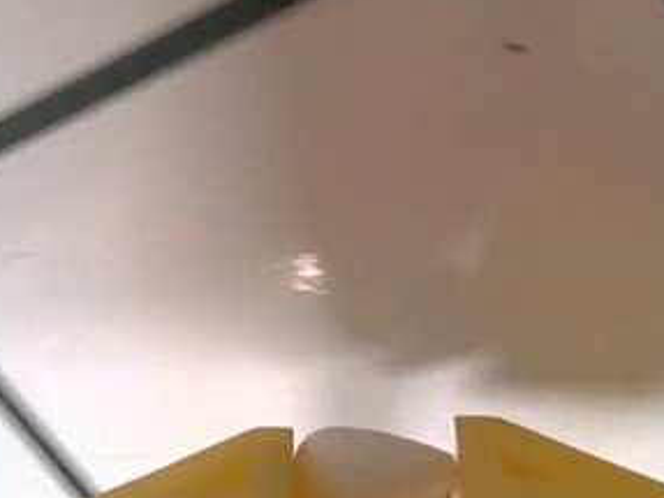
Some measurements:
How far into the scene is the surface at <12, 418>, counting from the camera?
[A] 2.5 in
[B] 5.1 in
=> [B] 5.1 in
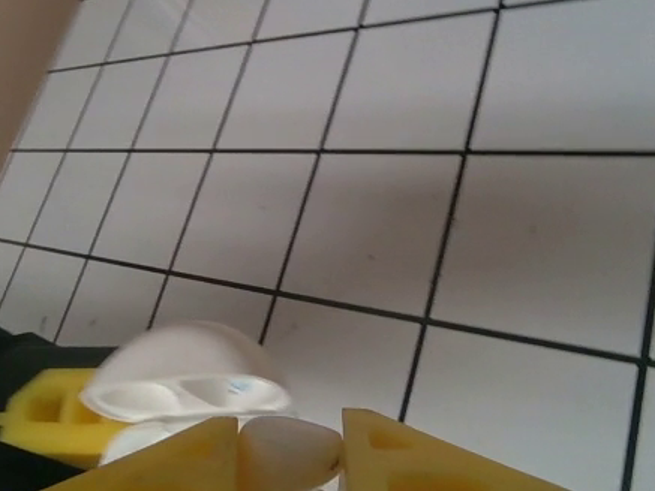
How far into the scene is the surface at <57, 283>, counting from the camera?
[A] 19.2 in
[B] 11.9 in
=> [A] 19.2 in
